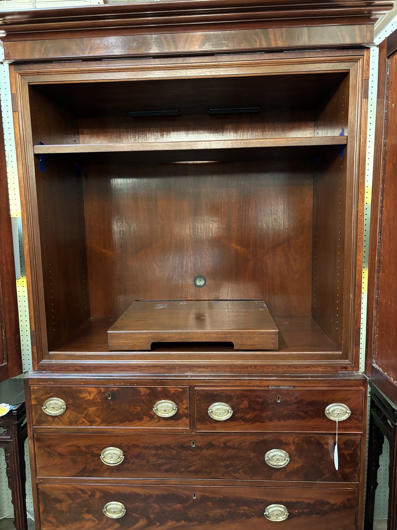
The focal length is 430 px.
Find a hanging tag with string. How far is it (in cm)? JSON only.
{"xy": [337, 417], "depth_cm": 135.0}
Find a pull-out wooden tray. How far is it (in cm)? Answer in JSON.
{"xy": [194, 324], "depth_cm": 146.7}
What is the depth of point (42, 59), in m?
1.314
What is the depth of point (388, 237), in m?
1.284
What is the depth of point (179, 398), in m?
1.379
